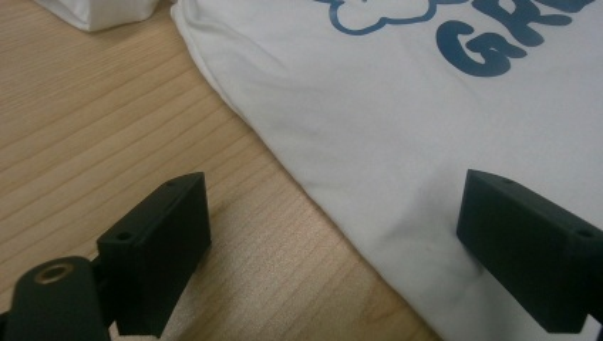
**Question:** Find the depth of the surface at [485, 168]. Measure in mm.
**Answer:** 113

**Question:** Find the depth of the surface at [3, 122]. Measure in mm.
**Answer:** 123

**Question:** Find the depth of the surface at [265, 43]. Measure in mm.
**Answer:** 143

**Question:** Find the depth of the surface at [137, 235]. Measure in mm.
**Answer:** 60

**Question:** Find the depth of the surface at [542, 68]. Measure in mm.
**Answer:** 135

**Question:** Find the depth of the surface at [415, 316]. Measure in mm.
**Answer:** 91

